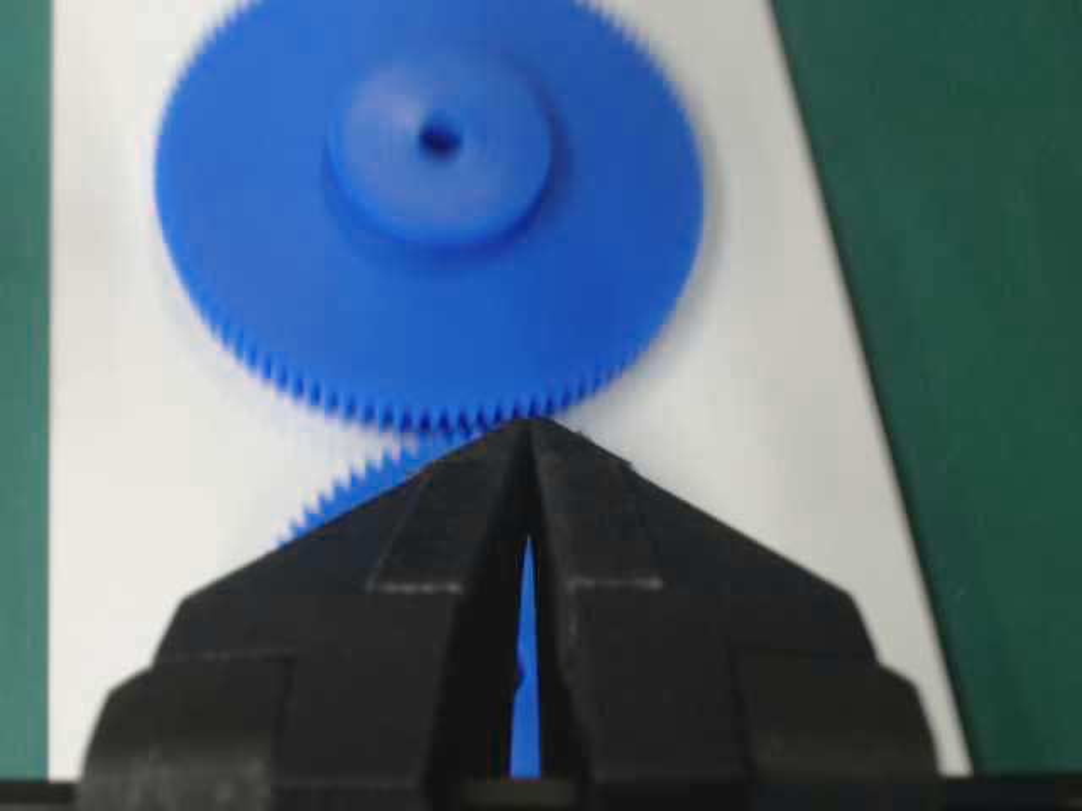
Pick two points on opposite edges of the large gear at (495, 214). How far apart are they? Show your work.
True size ≈ 15.6 cm
Endpoints: (159, 214), (700, 214)
Size in pixels = 700 - 159 = 541 px
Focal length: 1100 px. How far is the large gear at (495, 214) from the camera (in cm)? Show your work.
Distance from the camera = focal length * true size / size in pixels = 1100 * 15.6 / 541 = 31.7 cm
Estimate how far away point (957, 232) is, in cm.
35.7
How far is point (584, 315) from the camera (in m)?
0.312
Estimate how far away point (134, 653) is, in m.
0.276
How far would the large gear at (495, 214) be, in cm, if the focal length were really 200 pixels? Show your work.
Distance from the camera = focal length * true size / size in pixels = 200 * 15.6 / 541 = 5.8 cm
